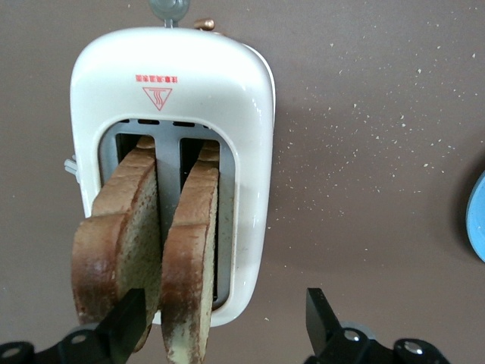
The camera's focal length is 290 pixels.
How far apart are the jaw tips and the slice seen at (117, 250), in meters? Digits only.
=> 0.065
